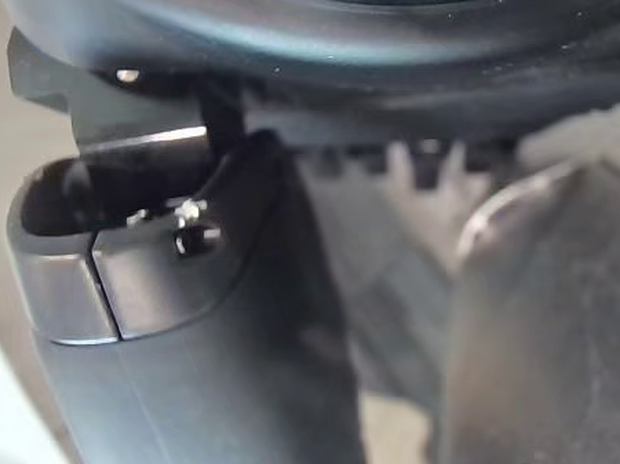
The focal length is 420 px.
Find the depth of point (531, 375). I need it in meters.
0.091 meters.
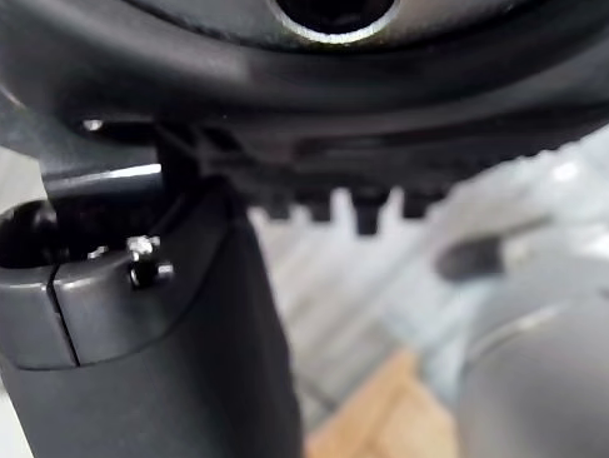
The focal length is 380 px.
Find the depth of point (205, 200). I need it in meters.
0.063 meters.
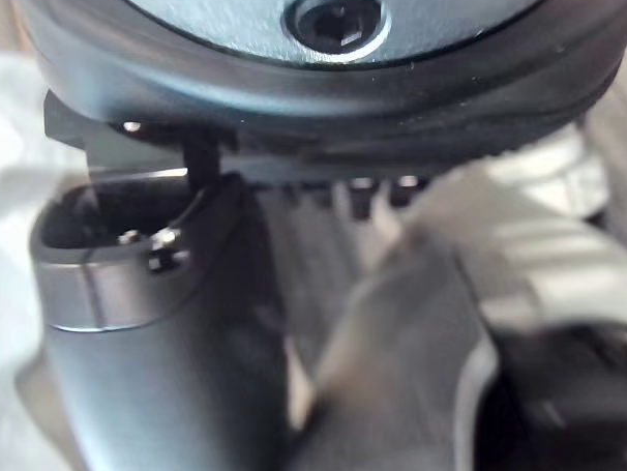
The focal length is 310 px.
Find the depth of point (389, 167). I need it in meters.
0.069 meters.
